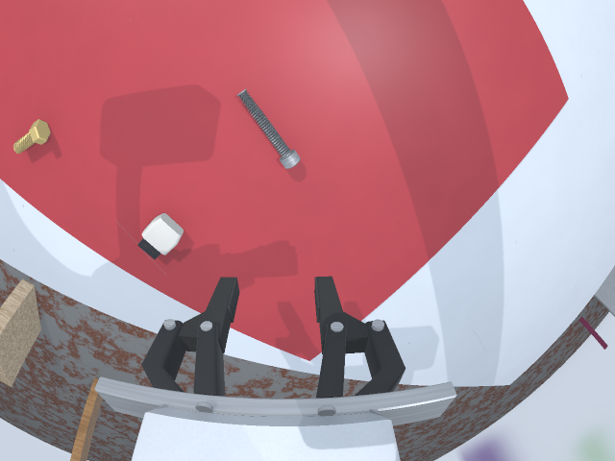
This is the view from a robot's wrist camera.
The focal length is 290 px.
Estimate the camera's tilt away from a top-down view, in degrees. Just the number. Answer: 31
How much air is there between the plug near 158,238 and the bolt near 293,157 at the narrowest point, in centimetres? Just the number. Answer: 6.9
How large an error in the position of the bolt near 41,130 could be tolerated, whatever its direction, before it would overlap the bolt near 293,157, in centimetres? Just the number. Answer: 11.4
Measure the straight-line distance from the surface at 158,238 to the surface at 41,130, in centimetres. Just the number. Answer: 9.7
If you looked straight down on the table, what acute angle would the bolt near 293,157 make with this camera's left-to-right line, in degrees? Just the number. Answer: 58
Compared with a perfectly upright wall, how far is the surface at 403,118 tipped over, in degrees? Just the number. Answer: 90
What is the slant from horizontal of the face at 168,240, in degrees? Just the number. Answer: 3
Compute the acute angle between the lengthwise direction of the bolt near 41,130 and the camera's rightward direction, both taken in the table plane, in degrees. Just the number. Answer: 12
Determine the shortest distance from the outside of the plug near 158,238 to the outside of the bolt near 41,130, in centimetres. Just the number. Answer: 8.2
